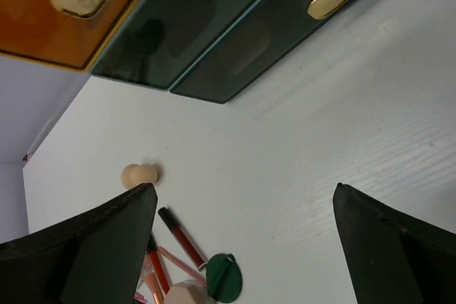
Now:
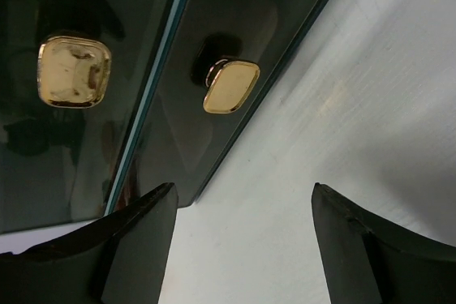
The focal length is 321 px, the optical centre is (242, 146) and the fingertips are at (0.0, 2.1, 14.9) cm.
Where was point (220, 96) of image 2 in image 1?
[319, 5]
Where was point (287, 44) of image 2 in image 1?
out of view
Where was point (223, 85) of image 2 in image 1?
out of view
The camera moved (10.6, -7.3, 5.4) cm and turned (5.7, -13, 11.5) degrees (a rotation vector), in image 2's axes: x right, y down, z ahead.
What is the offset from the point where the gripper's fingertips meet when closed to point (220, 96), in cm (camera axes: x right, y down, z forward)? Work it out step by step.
In image 1: (319, 5)
Lens distortion: small
With the camera's turn undone = (319, 5) rotated by (-5.7, 13, -11.5) degrees = (368, 13)
Disparity in x = 368 − 220 = 148 px
Pixels from centre = 368 − 242 = 126 px
Depth = (focal length × move right − pixels from centre × move ahead) / disparity = (321 × 10.6 − 126 × 5.4) / 148 = (3402.6 − 680.4) / 148 = 2722.2 / 148 = 18.4 cm
Right of the camera = (x − centre x) × depth / focal length = (220 − 242) × 18.4 / 321 = -1.3 cm
Down from the camera = (y − centre y) × depth / focal length = (96 − 146) × 18.4 / 321 = -2.9 cm
Offset = (right, down, depth) − fingertips = (-1.3, -2.9, 18.4) − (0.0, 2.1, 14.9) = (-1.3, -5.0, 3.5) cm
Between the fingers? no
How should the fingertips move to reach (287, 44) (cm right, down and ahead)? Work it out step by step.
In image 1: out of view, so can't triangulate
Depth ≈ 18.9 cm
Right of the camera = (x − centre x) × depth / focal length = (287 − 242) × 18.9 / 321 = 2.6 cm
Down from the camera = (y − centre y) × depth / focal length = (44 − 146) × 18.9 / 321 = -6.0 cm
Offset = (right, down, depth) − fingertips = (2.6, -6.0, 18.9) − (0.0, 2.1, 14.9) = (2.6, -8.1, 4.0) cm
Between the fingers? no
